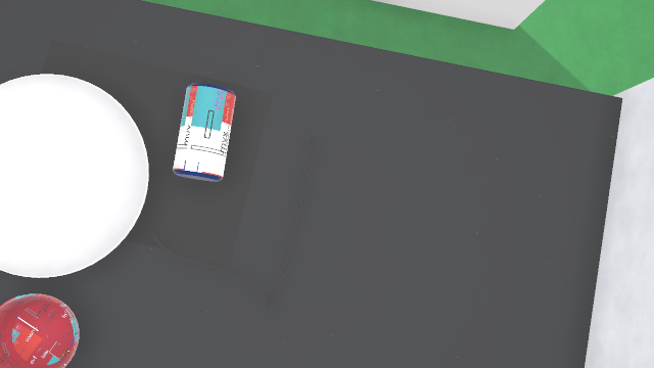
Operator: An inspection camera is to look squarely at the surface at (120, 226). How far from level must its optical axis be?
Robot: 59°
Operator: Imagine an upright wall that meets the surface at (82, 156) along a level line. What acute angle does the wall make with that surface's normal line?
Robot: 0°
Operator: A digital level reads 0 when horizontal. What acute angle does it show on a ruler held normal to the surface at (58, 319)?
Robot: 90°
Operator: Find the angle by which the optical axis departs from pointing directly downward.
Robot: 6°
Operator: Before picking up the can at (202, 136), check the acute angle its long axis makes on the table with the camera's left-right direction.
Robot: 82°
